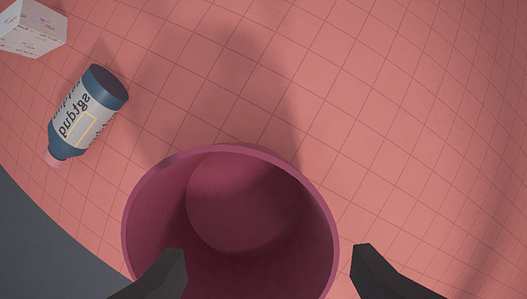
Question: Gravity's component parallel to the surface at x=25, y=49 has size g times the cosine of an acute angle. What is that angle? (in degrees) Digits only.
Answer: 0

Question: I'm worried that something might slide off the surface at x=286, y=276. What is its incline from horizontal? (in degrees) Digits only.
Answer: 88

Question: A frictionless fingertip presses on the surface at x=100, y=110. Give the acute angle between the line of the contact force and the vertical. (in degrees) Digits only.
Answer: 58

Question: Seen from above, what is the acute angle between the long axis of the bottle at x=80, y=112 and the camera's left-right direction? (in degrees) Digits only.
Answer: 42

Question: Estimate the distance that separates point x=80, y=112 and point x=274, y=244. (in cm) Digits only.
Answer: 25

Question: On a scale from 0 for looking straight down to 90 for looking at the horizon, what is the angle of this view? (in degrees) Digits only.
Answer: 4

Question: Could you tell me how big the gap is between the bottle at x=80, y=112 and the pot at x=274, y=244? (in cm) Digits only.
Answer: 10

